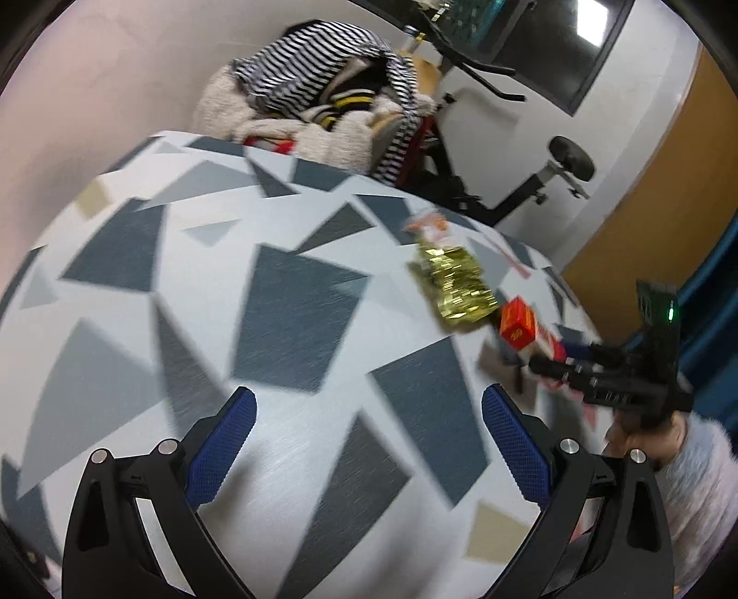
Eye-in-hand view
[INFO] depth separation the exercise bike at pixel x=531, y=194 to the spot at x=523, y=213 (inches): 10
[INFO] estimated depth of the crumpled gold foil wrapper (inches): 11
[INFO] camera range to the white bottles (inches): Not in this picture.
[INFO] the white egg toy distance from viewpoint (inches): White egg toy not visible.
